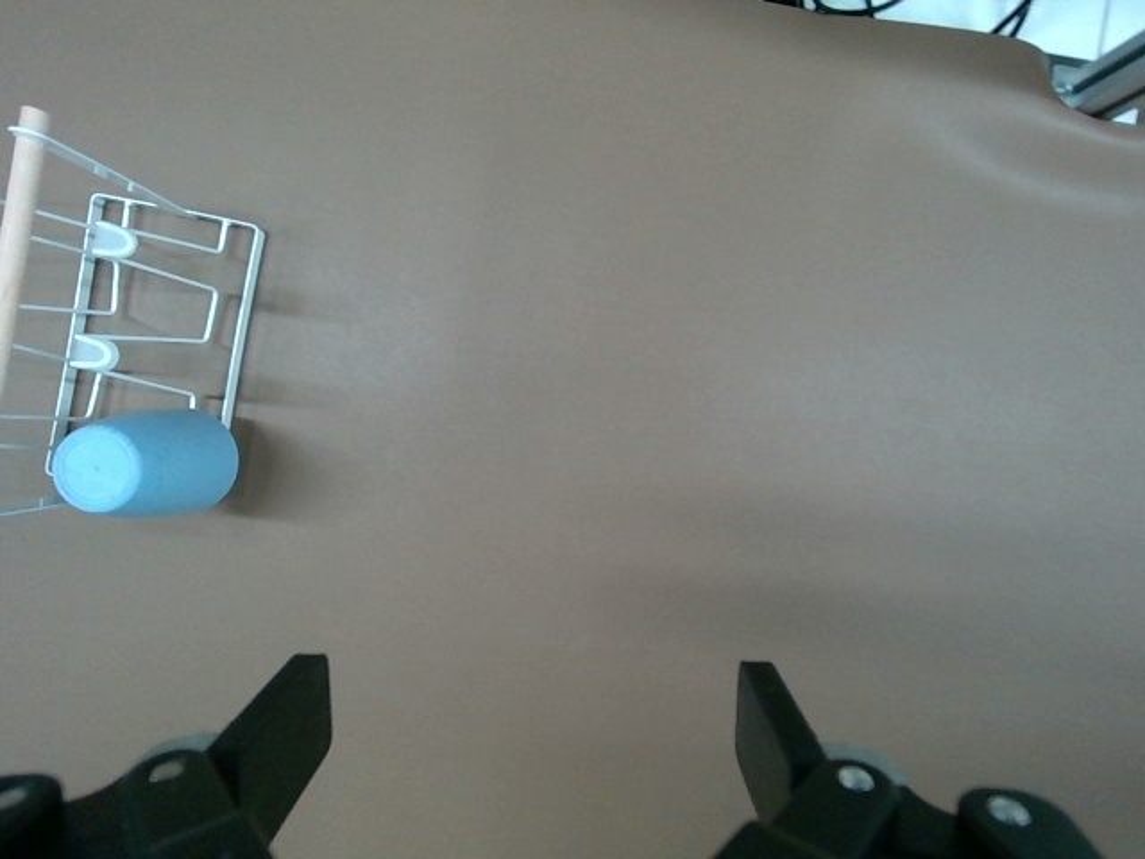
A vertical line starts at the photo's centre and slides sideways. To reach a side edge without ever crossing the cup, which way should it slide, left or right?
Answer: Right
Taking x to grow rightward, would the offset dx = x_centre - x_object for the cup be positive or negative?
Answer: Positive
